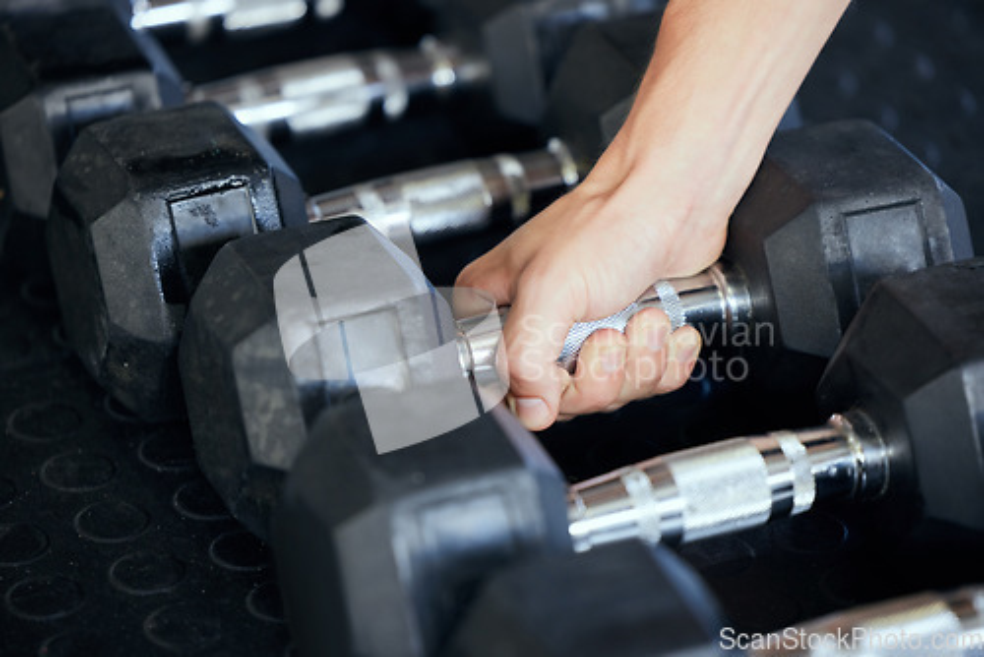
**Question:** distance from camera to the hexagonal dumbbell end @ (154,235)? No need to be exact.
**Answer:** 81 cm

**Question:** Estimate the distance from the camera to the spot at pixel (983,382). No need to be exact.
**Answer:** 71 cm

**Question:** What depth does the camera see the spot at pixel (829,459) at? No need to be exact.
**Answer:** 75 cm

